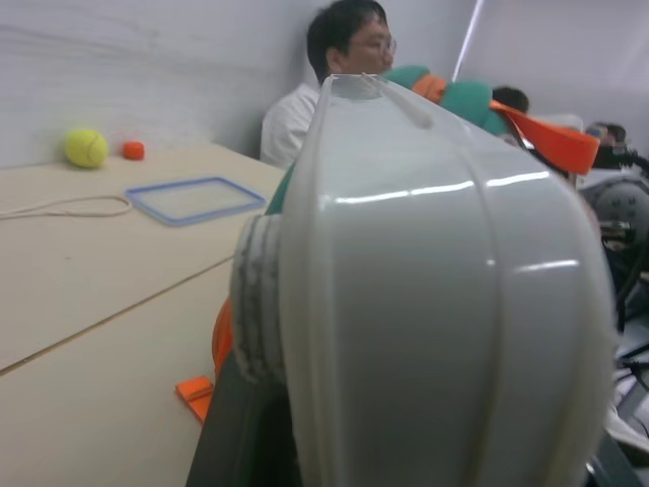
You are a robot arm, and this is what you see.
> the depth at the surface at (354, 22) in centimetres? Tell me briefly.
Close to 104.5 centimetres.
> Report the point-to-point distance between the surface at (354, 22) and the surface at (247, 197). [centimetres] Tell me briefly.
63.2 centimetres
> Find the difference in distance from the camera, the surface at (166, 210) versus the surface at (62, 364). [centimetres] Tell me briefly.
Around 28.1 centimetres deeper.
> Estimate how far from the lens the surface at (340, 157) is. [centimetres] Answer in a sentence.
That's 6.3 centimetres.
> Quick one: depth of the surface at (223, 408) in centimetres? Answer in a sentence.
It's 6.2 centimetres away.
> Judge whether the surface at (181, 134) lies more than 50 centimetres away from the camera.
Yep
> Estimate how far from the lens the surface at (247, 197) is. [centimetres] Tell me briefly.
Roughly 72.5 centimetres from the viewpoint.
